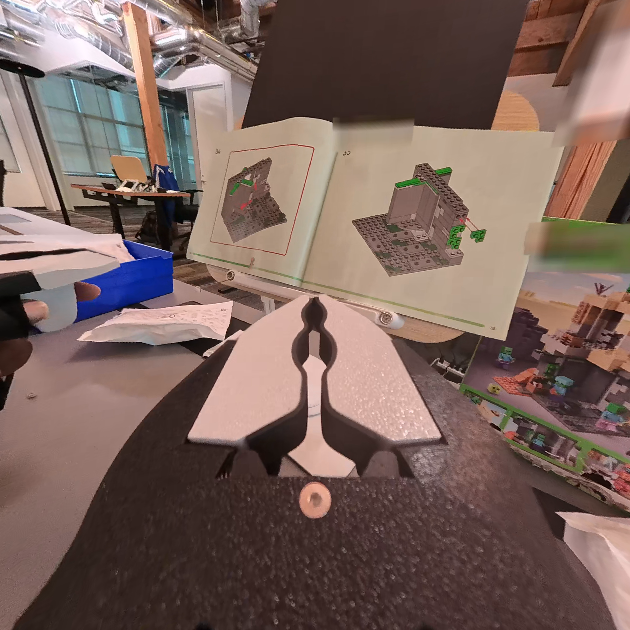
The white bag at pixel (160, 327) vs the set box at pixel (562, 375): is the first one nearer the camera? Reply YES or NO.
NO
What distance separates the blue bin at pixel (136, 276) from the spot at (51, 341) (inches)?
7.7 inches
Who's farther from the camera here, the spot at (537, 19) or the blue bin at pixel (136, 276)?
the spot at (537, 19)
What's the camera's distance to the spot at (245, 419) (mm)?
68 millimetres
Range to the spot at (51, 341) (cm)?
45.8 centimetres
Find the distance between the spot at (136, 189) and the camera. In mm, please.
2865 millimetres
